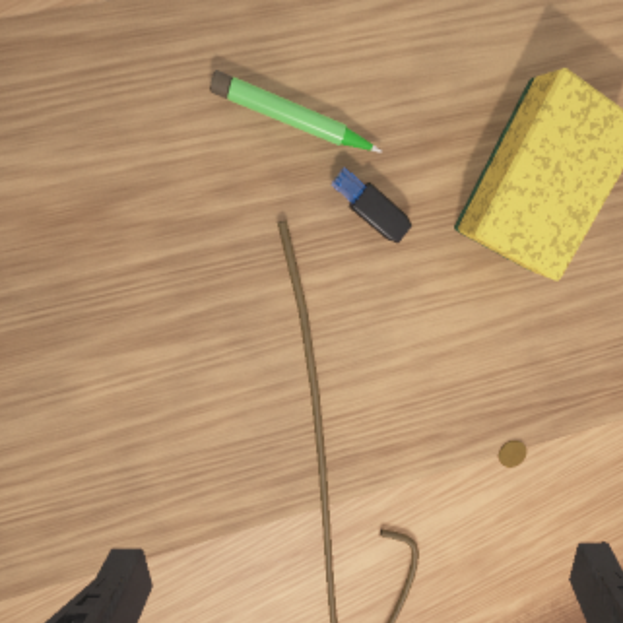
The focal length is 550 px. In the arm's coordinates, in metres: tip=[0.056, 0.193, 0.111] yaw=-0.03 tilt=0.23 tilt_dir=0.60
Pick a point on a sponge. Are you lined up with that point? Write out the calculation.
Sponge: pixel (550, 173)
Going straight down, the gripper lands at: (300, 333)
Offset right in the picture ≈ 0.130 m
Offset up in the picture ≈ 0.092 m
Picture right, in the arm's axes = (cos(yaw), sin(yaw)) = (cos(-0.03), sin(-0.03)) = (1.000, -0.030)
Picture up, in the arm's axes = (-sin(yaw), cos(yaw)) = (0.030, 1.000)
Move = offset right × picture right + offset up × picture up = 0.130 × (1.000, -0.030) + 0.092 × (0.030, 1.000) = (0.133, 0.088) m
Goal = tip + move = (0.056, 0.193) + (0.133, 0.088) = (0.189, 0.281) m
Length of the move = √(0.133² + 0.088²) = 0.159 m
Lined up (within 0.02 m)? 0.159 ≥ 0.02, so no
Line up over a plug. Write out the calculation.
Plug: pixel (373, 206)
Going straight down, the gripper lands at: (300, 333)
Offset right in the picture ≈ 0.041 m
Offset up in the picture ≈ 0.073 m
Picture right, in the arm's axes = (cos(yaw), sin(yaw)) = (cos(-0.03), sin(-0.03)) = (1.000, -0.030)
Picture up, in the arm's axes = (-sin(yaw), cos(yaw)) = (0.030, 1.000)
Move = offset right × picture right + offset up × picture up = 0.041 × (1.000, -0.030) + 0.073 × (0.030, 1.000) = (0.043, 0.072) m
Goal = tip + move = (0.056, 0.193) + (0.043, 0.072) = (0.099, 0.265) m
Length of the move = √(0.043² + 0.072²) = 0.084 m
Lined up to begin with (within 0.02 m)? 0.084 ≥ 0.02, so no
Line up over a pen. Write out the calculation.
Pen: pixel (286, 111)
Going straight down, the gripper lands at: (300, 333)
Offset right in the picture ≈ -0.004 m
Offset up in the picture ≈ 0.119 m
Picture right, in the arm's axes = (cos(yaw), sin(yaw)) = (cos(-0.03), sin(-0.03)) = (1.000, -0.030)
Picture up, in the arm's axes = (-sin(yaw), cos(yaw)) = (0.030, 1.000)
Move = offset right × picture right + offset up × picture up = -0.004 × (1.000, -0.030) + 0.119 × (0.030, 1.000) = (0.000, 0.119) m
Goal = tip + move = (0.056, 0.193) + (0.000, 0.119) = (0.056, 0.312) m
Length of the move = √(0.000² + 0.119²) = 0.119 m
Lined up to begin with (within 0.02 m)? 0.119 ≥ 0.02, so no
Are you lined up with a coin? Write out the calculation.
Coin: pixel (513, 453)
Going straight down, the gripper lands at: (300, 333)
Offset right in the picture ≈ 0.145 m
Offset up in the picture ≈ -0.095 m
Picture right, in the arm's axes = (cos(yaw), sin(yaw)) = (cos(-0.03), sin(-0.03)) = (1.000, -0.030)
Picture up, in the arm's axes = (-sin(yaw), cos(yaw)) = (0.030, 1.000)
Move = offset right × picture right + offset up × picture up = 0.145 × (1.000, -0.030) + (-0.095) × (0.030, 1.000) = (0.142, -0.099) m
Goal = tip + move = (0.056, 0.193) + (0.142, -0.099) = (0.198, 0.094) m
Length of the move = √(0.142² + (-0.099)²) = 0.173 m
Lined up (within 0.02 m)? 0.173 ≥ 0.02, so no
